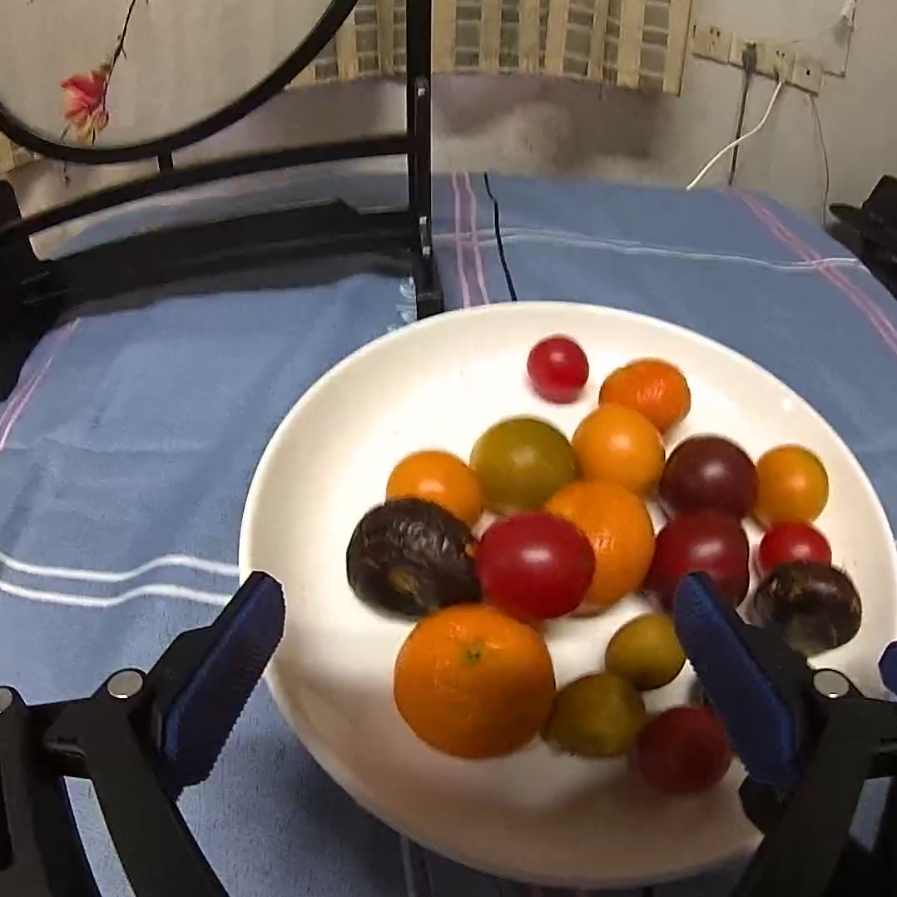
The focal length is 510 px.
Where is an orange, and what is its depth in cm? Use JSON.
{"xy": [474, 675], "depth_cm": 11.9}
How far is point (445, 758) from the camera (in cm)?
12.9
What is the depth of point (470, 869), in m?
0.112
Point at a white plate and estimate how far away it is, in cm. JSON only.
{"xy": [543, 817], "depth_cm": 11.5}
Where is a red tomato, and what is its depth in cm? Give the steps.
Location: (557, 363)
Edge pixels: (557, 335), (557, 402)
Size in the image = 402 - 335 = 67 px
Physical size ≈ 3.2 cm
Depth = focal length × physical size / size in the image = 510 × 3.2 / 67 = 24.4 cm
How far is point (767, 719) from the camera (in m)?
0.064
